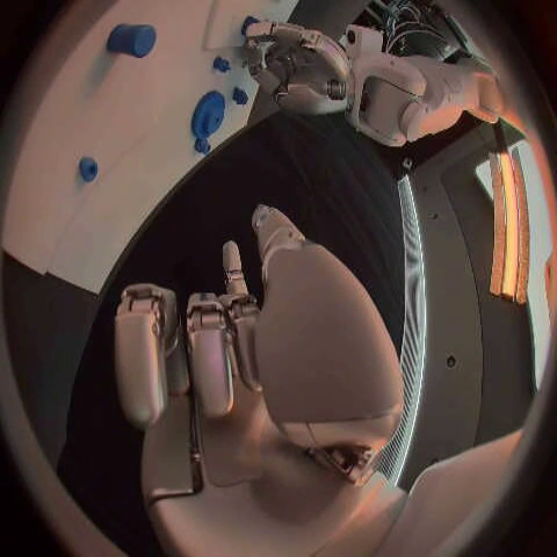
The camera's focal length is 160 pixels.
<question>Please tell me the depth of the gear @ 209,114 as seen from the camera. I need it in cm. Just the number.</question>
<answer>15.9</answer>
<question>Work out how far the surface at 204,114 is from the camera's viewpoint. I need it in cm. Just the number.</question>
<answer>15.5</answer>
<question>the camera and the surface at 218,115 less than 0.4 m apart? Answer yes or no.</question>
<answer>Yes</answer>
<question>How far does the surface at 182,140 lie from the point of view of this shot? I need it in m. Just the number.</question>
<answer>0.168</answer>
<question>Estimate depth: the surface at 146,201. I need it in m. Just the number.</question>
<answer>0.171</answer>
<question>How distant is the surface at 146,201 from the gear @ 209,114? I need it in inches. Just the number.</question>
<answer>5.2</answer>
